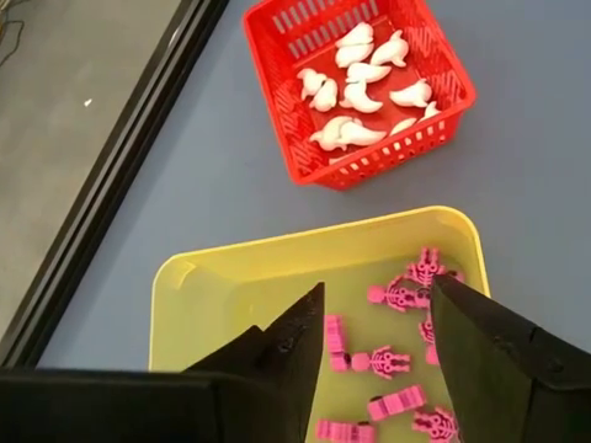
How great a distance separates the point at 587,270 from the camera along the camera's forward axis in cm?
20.6

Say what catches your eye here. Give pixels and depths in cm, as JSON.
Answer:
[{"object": "yellow bin", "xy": [211, 286], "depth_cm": 27.4}, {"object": "red bin", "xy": [429, 60], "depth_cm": 25.1}]

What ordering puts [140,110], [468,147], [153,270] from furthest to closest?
[140,110], [153,270], [468,147]

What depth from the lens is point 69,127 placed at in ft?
5.865

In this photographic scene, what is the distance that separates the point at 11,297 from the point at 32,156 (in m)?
0.607

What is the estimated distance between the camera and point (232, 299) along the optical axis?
11.36 inches

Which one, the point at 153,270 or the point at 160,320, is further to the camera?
the point at 153,270

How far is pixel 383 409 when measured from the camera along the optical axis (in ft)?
0.721

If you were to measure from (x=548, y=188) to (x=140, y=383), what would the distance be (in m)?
0.255

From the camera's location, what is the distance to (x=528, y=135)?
24.0 cm

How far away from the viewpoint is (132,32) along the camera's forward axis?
5.975ft

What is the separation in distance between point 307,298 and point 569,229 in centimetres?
20.1

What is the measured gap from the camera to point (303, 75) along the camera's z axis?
12.46 inches

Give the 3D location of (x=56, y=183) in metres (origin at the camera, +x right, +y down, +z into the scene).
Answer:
(-0.976, -0.153, 1.718)

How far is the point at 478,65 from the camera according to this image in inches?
10.50

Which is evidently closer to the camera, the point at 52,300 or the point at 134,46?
the point at 52,300

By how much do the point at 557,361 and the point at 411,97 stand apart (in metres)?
0.238

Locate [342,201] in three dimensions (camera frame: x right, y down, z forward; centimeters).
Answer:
(3.4, -1.4, 28.1)
